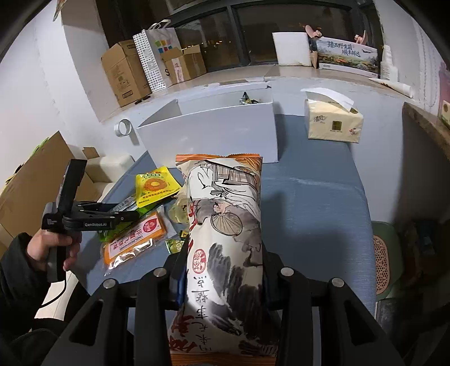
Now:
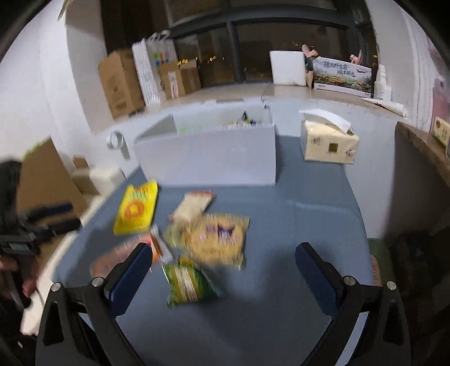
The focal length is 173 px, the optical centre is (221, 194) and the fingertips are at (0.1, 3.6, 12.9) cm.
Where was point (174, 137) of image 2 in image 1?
[175, 118]
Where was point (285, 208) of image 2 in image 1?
[286, 185]
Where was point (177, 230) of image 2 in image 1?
[180, 207]
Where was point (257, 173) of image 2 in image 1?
[258, 151]
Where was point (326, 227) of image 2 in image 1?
[327, 204]
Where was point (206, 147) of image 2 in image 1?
[207, 127]
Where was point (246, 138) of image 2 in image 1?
[245, 116]
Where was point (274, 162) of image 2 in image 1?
[274, 140]
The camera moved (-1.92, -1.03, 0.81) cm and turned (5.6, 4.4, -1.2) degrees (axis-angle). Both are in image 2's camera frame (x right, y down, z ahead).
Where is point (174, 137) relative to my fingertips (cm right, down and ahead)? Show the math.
In image 1: (175, 118)
Lens distortion: small
Corrected for the turn = (175, 118) rotated by (-5.6, -4.4, 1.2) degrees = (164, 135)
Disparity in x = 164 - 174 = -10 px
Pixels from centre = 164 - 221 = -57 px
Depth = (focal length · move right - pixels from centre · move ahead) / disparity = (173 · (-1.92) - (-57) · 0.81) / (-10) = (-332.16 - (-46.17)) / (-10) = -285.99 / (-10) = 28.6 cm
Right of the camera ≈ -8.4 cm
Down from the camera ≈ -10.1 cm
From the fingertips = (right, down, depth) - fingertips = (-8.4, -10.1, 28.6) - (0.1, 3.6, 12.9) = (-8.5, -13.7, 15.7) cm
Between the fingers? no
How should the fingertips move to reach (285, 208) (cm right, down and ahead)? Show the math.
In image 1: (286, 185)
Lens distortion: small
Corrected for the turn = (286, 185) rotated by (-5.6, -4.4, 1.2) degrees = (271, 203)
Disparity in x = 271 - 285 = -14 px
Pixels from centre = 271 - 221 = 50 px
Depth = (focal length · move right - pixels from centre · move ahead) / disparity = (173 · (-1.92) - 50 · 0.81) / (-14) = (-332.16 - 40.5) / (-14) = -372.66 / (-14) = 26.6 cm
Right of the camera ≈ 10.2 cm
Down from the camera ≈ 2.3 cm
From the fingertips = (right, down, depth) - fingertips = (10.2, 2.3, 26.6) - (0.1, 3.6, 12.9) = (10.1, -1.3, 13.7) cm
Between the fingers? no
